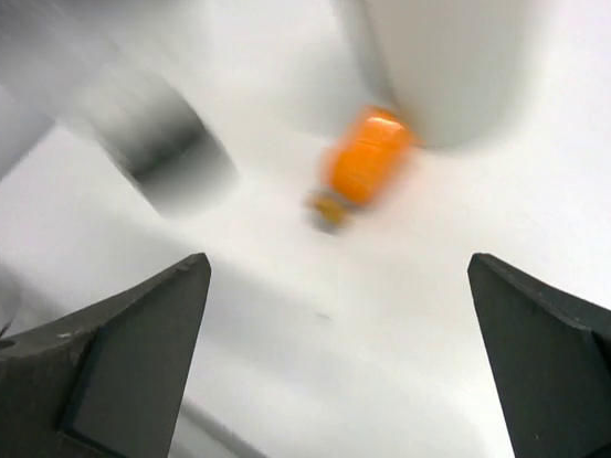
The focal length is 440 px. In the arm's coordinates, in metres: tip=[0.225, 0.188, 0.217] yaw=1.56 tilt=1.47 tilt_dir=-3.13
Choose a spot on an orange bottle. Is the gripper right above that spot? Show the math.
Orange bottle: at (368, 155)
Where the gripper would land: (419, 398)
Gap right in the picture ≈ -0.017 m
Gap up in the picture ≈ 0.196 m
Picture right, in the arm's axes = (cos(yaw), sin(yaw)) = (cos(1.56), sin(1.56)) = (0.011, 1.000)
Picture up, in the arm's axes = (-sin(yaw), cos(yaw)) = (-1.000, 0.011)
Move = gap right × picture right + gap up × picture up = -0.017 × (0.011, 1.000) + 0.196 × (-1.000, 0.011) = (-0.196, -0.015) m
Goal = tip + move = (0.225, 0.188) + (-0.196, -0.015) = (0.029, 0.173) m
Length of the move = √((-0.196)² + (-0.015)²) = 0.197 m
Lined up (within 0.02 m)? 0.197 ≥ 0.02, so no
